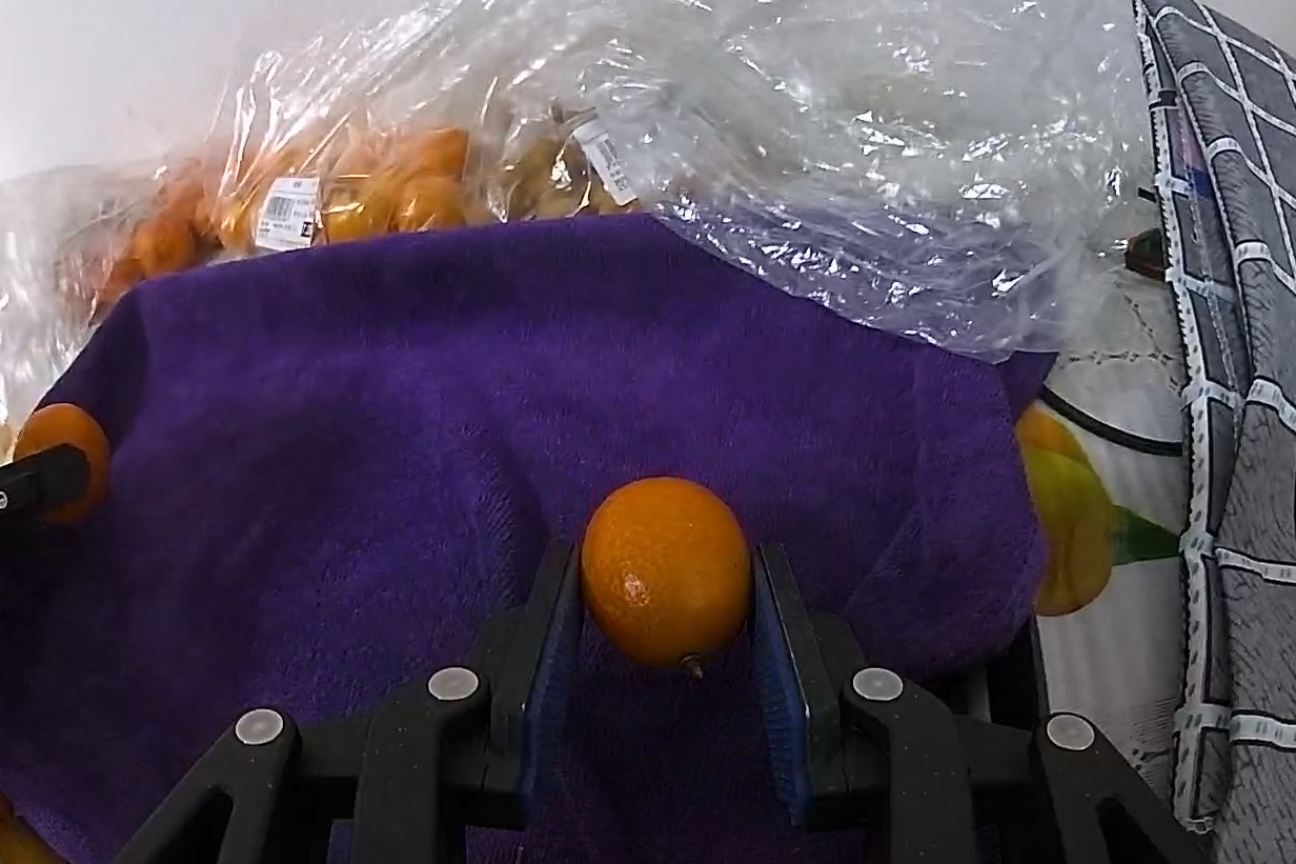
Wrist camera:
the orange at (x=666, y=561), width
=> 2.9 cm
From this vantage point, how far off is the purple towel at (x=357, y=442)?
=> 18.4 cm
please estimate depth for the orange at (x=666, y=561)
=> 10.3 cm
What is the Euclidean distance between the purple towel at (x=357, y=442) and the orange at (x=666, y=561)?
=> 12.6 cm
